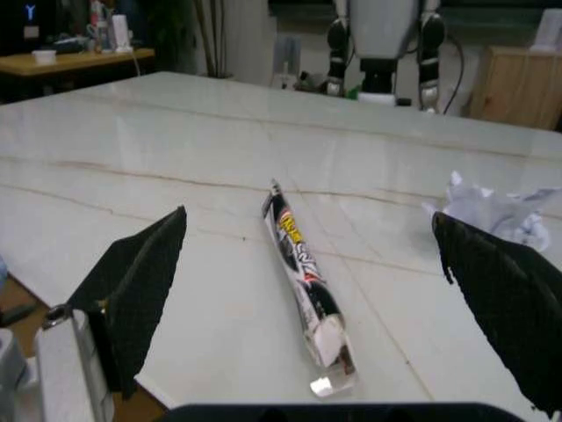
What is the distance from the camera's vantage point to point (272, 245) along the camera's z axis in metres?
0.33

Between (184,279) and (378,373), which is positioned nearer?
(378,373)

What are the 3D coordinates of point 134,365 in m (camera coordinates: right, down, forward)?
(-0.042, 0.033, 0.082)

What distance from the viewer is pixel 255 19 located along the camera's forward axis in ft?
8.49

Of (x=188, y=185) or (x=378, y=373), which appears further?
(x=188, y=185)

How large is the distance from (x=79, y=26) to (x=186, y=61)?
123.9 cm

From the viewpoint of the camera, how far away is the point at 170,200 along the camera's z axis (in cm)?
40.9

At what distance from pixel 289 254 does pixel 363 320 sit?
0.08 m

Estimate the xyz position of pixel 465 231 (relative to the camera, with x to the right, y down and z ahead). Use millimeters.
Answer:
(66, 5, 99)

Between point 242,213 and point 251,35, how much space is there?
2.60 m

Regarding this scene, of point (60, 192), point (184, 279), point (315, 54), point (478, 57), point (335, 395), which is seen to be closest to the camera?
point (335, 395)

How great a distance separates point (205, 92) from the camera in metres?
0.90

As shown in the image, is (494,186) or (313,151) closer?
(494,186)

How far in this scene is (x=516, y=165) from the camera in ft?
1.65

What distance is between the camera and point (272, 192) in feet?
1.16

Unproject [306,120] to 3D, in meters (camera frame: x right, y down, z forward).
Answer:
(0.070, -0.168, 0.693)

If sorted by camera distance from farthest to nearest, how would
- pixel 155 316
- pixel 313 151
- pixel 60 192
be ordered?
pixel 313 151 > pixel 60 192 > pixel 155 316

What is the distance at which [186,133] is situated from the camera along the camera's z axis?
0.62m

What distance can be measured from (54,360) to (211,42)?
2875mm

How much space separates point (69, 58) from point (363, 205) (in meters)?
1.89

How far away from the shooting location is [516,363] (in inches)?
3.19

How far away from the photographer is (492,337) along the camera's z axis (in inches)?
3.52

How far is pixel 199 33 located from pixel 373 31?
8.298 feet
